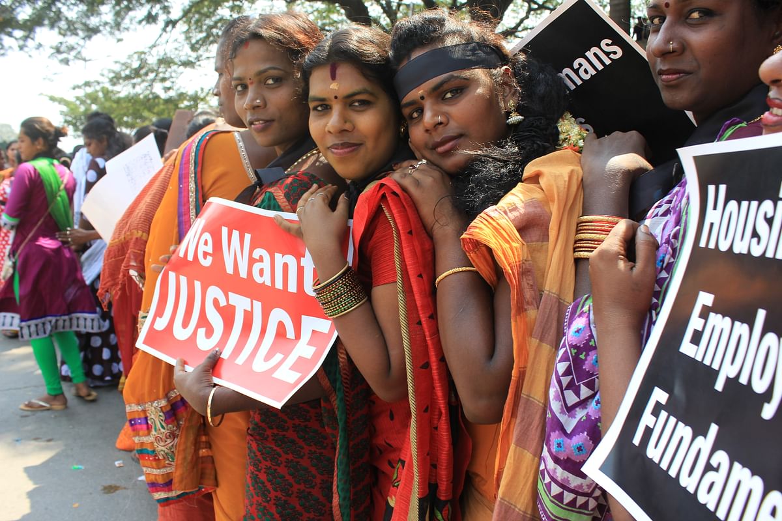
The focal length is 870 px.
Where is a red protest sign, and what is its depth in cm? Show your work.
Location: (241, 303)
Edge pixels: (195, 220), (292, 394)
Span in pixels = sqrt((292 - 195)**2 + (394 - 220)**2) = 199 px
Actual span ~ 33.1 cm
Depth = focal length * actual span / span in pixels = 870 * 33.1 / 199 = 144.7 cm
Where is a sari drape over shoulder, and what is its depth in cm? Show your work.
Location: (130, 262)
Edge pixels: (124, 375), (173, 156)
Span in pixels = sqrt((173 - 124)**2 + (375 - 156)**2) = 224 px
Actual span ~ 46.4 cm
Depth = focal length * actual span / span in pixels = 870 * 46.4 / 224 = 180.2 cm
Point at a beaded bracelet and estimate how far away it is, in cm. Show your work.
Location: (340, 294)
Edge pixels: (320, 306), (358, 282)
Span in pixels = sqrt((358 - 320)**2 + (306 - 282)**2) = 45 px
Actual span ~ 6.6 cm
Depth = focal length * actual span / span in pixels = 870 * 6.6 / 45 = 127.6 cm
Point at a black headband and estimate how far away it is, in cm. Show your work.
Location: (445, 64)
Edge pixels: (393, 79), (498, 50)
Span in pixels = sqrt((498 - 393)**2 + (79 - 50)**2) = 109 px
Actual span ~ 16.3 cm
Depth = focal length * actual span / span in pixels = 870 * 16.3 / 109 = 130.1 cm
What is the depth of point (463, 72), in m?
1.298
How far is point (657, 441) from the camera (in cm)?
88.4
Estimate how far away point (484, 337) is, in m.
1.149
